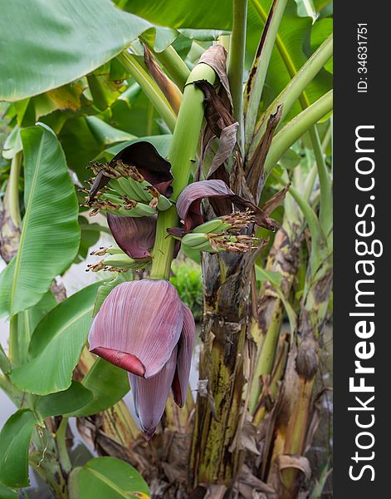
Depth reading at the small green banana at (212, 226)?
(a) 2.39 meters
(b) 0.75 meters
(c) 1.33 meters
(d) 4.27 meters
(c)
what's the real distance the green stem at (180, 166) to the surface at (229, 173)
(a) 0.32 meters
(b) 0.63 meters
(b)
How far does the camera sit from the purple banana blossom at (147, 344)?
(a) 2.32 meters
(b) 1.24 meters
(b)
